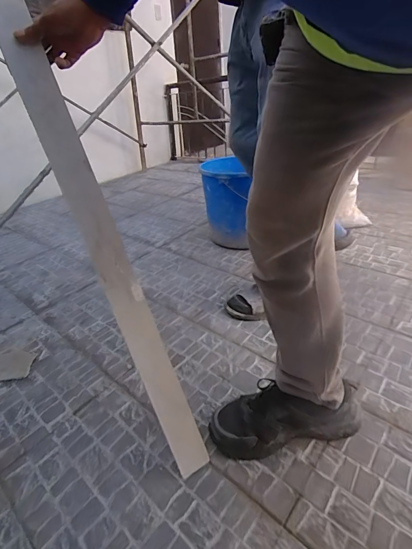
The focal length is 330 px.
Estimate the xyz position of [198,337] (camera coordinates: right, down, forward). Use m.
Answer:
(-0.033, 0.170, 1.052)

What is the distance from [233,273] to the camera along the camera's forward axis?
1346 mm

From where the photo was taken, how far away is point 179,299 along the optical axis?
1.213m

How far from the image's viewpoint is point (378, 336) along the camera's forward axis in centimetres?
105.4

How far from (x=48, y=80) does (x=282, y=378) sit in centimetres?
68.0

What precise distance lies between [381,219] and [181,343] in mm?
1313

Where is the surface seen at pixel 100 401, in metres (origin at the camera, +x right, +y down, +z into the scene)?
(-0.264, 0.297, 0.858)

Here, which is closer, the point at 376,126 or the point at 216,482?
the point at 376,126

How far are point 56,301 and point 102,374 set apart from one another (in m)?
0.449

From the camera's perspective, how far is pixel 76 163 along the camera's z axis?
0.498 meters

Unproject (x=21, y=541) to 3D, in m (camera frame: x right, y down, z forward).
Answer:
(-0.320, 0.440, 0.622)

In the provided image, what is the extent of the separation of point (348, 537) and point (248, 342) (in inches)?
17.38

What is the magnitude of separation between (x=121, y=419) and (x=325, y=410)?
1.410 feet

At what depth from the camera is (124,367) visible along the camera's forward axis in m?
0.939

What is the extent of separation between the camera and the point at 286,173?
49.9cm

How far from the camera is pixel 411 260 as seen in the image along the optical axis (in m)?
1.417

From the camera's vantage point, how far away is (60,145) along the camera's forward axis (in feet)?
1.570

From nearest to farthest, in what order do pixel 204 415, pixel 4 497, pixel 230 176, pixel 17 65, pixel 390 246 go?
pixel 17 65 → pixel 4 497 → pixel 204 415 → pixel 230 176 → pixel 390 246

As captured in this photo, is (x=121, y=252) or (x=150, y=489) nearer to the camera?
(x=121, y=252)

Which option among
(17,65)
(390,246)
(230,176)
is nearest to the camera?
(17,65)

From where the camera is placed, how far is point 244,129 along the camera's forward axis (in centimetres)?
105.1

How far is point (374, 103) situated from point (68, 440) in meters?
0.847

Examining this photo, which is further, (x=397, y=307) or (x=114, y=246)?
(x=397, y=307)
